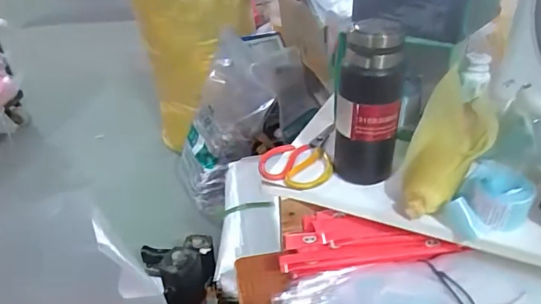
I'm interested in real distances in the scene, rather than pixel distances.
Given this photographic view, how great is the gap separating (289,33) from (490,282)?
120.5cm

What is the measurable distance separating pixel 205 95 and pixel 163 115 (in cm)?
33.6

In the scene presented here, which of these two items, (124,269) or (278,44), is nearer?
(124,269)

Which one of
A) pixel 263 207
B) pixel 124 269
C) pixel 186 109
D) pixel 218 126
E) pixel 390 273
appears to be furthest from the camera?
pixel 186 109

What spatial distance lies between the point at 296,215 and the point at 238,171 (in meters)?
0.577

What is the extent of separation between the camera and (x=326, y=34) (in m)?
1.350

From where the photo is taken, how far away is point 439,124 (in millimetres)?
565

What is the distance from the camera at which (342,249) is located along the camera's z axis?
578 millimetres

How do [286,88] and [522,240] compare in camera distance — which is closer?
[522,240]

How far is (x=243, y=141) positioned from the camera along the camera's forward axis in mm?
1454

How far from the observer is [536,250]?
19.80 inches

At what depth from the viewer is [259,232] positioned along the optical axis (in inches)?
42.50

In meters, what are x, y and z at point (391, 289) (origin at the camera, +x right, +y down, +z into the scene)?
(0.151, 0.171, 0.535)

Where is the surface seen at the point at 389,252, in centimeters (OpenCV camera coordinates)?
(15.9, 13.4, 57.3)

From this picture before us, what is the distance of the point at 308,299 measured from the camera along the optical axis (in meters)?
0.562

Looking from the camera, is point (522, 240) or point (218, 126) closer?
point (522, 240)

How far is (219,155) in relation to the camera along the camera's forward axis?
1.474m

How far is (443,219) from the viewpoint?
52.3 cm

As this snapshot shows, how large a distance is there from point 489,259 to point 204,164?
1.030 metres

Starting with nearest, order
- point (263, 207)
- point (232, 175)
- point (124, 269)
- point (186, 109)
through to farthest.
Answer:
1. point (124, 269)
2. point (263, 207)
3. point (232, 175)
4. point (186, 109)

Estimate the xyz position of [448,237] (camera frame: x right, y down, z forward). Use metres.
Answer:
(0.218, 0.105, 0.527)

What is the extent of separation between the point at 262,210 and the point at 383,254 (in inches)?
19.96

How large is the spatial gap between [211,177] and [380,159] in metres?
0.916
